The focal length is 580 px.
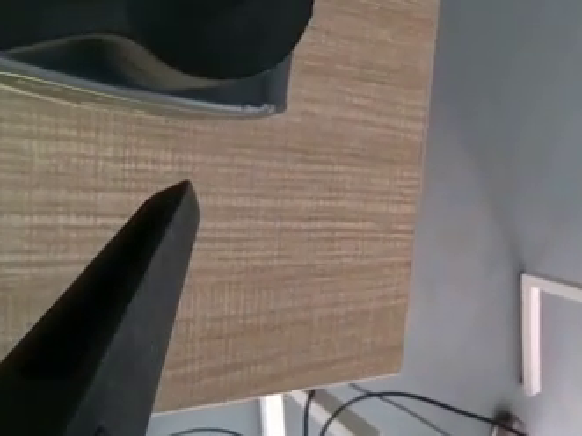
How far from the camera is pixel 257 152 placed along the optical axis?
235 mm

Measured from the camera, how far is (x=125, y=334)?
0.087 m

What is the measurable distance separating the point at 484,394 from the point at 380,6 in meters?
1.403

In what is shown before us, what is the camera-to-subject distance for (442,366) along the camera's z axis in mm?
1360

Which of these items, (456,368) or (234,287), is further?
(456,368)

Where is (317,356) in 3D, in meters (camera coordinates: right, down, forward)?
(0.013, 0.063, 0.262)

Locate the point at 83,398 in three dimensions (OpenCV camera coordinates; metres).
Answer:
(-0.025, 0.022, 0.074)

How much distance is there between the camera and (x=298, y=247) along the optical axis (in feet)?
0.820

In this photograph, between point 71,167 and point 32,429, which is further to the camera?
point 71,167

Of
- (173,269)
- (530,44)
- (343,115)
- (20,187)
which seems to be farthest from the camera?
(530,44)

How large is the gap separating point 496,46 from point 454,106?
0.190 meters

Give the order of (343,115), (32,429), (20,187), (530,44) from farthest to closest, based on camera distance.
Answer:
1. (530,44)
2. (343,115)
3. (20,187)
4. (32,429)

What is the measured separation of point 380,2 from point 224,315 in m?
0.151

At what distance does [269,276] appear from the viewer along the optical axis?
0.807 ft

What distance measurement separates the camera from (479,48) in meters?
1.258

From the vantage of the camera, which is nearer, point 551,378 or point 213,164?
point 213,164

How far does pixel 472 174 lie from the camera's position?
4.284 feet

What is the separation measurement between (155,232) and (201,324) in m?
0.137

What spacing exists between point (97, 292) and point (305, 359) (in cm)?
18.0

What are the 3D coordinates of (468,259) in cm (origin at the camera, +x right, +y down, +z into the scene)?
(43.3, 9.9, 134.2)

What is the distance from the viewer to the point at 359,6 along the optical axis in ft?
0.805

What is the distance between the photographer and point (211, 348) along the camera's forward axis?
24.0cm

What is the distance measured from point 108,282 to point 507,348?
1.534 metres
